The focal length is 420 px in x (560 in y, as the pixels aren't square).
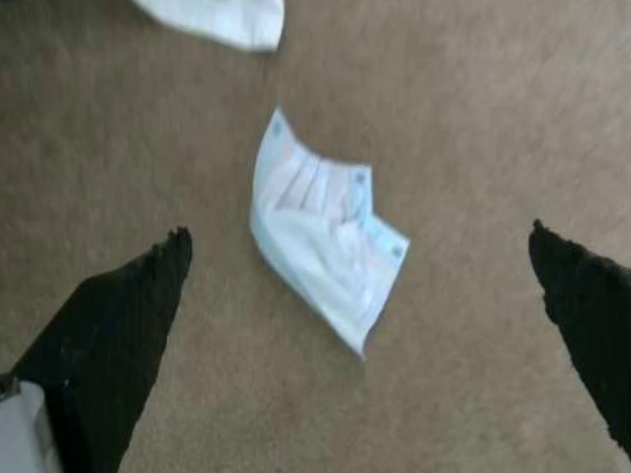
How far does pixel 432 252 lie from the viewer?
0.30m

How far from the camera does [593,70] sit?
36.2cm

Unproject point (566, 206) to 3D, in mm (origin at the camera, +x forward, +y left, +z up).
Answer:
(325, -200, 18)

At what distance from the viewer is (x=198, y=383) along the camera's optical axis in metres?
0.26

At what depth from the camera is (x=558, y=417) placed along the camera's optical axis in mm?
282

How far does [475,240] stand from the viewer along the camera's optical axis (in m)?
0.31

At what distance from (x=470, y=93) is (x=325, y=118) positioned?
0.12 m

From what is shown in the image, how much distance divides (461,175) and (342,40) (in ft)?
0.41

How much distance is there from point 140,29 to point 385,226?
0.21 metres

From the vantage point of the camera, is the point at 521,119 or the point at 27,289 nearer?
the point at 27,289

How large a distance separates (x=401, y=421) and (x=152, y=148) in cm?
21.8

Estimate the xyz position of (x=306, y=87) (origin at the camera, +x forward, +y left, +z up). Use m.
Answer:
(0.319, 0.007, 0.086)

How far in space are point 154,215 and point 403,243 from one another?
6.73 inches

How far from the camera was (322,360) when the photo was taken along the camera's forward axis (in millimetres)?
273

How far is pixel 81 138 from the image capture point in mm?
287

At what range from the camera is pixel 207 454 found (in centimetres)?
25.2

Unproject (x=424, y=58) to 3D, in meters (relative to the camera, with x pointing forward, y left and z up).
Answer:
(0.342, -0.090, 0.110)

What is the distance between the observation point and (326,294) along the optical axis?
272 mm

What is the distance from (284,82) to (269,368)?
159 mm

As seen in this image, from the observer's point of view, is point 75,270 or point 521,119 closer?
point 75,270
